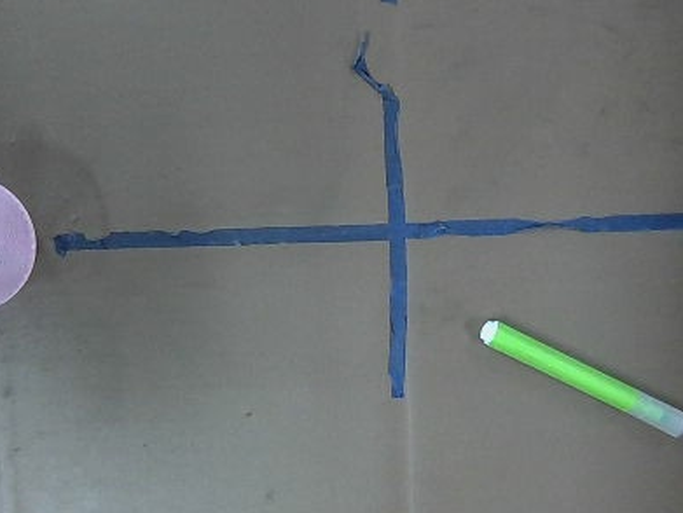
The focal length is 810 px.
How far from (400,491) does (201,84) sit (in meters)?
0.276

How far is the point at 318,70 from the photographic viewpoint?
0.488m

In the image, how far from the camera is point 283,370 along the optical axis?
494mm

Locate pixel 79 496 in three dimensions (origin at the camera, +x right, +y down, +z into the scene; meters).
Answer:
(-0.163, 0.150, 0.503)

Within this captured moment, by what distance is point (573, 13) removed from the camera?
47.9 centimetres

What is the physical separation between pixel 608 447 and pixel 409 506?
127 mm

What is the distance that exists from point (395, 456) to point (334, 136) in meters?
0.198

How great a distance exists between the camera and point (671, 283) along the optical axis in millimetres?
480

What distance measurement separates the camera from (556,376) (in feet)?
1.566

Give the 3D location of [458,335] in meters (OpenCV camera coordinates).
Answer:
(0.071, 0.048, 0.488)

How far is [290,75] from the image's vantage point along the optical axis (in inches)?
19.26

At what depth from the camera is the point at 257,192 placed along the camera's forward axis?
0.492 meters

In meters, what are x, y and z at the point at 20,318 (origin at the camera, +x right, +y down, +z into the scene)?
(-0.198, 0.038, 0.502)

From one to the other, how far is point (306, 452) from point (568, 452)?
160 millimetres

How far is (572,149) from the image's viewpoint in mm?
481

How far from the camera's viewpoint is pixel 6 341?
1.650 feet

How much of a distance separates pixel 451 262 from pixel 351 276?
0.199 feet

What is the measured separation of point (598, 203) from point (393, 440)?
18.9 centimetres
